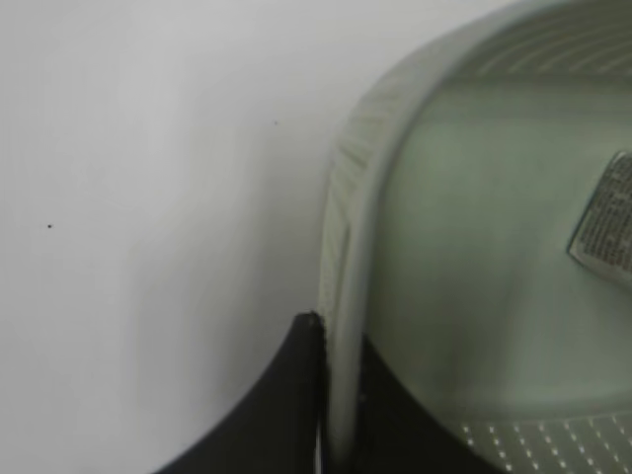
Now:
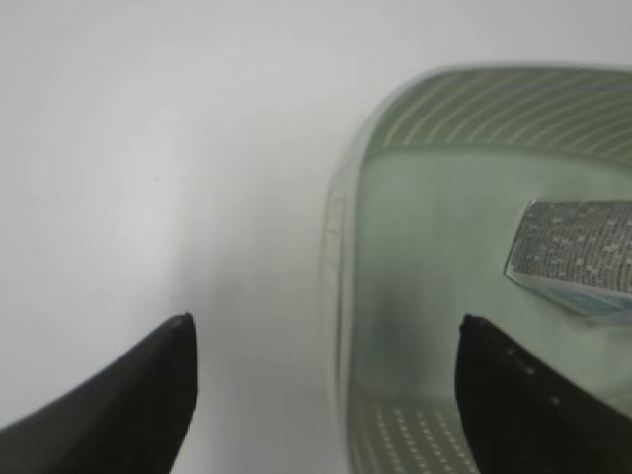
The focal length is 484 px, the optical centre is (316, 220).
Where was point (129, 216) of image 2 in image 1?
out of view
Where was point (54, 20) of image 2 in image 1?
out of view
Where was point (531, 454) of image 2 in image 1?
on the gripper
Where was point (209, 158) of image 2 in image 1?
out of view
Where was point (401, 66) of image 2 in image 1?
out of view
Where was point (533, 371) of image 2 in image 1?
on the gripper
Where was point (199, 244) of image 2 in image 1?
out of view
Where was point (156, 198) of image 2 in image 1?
out of view
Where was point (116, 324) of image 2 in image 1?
out of view
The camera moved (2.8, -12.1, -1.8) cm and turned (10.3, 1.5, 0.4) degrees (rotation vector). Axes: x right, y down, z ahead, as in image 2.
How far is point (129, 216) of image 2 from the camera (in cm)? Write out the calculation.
Same point in image 1: out of view, so can't triangulate
Depth ≈ 20.9 cm
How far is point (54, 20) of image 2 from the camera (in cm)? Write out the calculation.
Same point in image 1: out of view, so can't triangulate
Depth ≈ 20.0 cm
